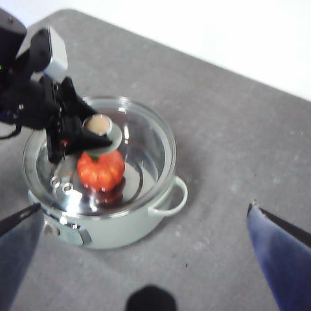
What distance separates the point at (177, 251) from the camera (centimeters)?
50.9 cm

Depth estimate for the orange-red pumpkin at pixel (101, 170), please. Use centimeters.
48.0 cm

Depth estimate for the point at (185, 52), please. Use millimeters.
859 mm

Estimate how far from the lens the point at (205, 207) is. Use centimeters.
56.3 cm

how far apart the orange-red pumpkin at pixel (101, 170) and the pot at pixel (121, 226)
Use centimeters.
10.5 cm

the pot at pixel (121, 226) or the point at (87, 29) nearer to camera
The pot at pixel (121, 226)

